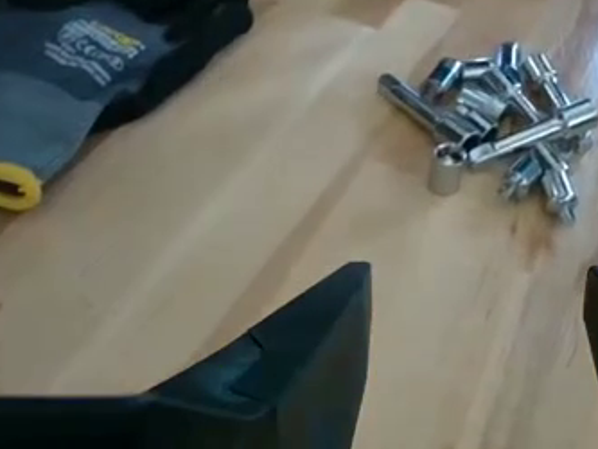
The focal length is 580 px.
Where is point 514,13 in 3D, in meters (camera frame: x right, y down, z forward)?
(0.150, -0.148, 0.380)

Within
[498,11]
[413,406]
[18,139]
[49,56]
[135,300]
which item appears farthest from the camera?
[498,11]

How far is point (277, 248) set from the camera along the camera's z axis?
0.260 meters

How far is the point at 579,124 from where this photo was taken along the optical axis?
0.899ft

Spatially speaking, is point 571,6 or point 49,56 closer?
point 49,56

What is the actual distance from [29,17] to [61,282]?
0.149m

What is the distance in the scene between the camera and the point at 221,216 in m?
0.272

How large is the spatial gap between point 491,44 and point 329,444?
13.12 inches

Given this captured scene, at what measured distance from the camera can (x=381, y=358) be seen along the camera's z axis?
0.738 feet

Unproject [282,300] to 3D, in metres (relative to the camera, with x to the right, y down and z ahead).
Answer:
(-0.005, 0.031, 0.243)

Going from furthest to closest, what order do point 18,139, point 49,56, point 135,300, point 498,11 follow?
point 498,11 → point 49,56 → point 18,139 → point 135,300

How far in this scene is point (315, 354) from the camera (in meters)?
0.074

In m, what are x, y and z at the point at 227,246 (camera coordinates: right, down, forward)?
(-0.029, 0.009, 0.261)

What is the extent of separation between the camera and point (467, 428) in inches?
8.12

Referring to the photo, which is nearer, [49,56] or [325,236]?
[325,236]

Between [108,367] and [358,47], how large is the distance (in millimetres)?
227

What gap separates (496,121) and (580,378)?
0.459 ft

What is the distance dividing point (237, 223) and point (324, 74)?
0.382 ft

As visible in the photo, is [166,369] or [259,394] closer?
[259,394]

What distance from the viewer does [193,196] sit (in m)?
0.280

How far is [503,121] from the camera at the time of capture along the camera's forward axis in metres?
0.302

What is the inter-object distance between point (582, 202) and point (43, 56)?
276 mm

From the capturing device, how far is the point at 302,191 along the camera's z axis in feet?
0.917
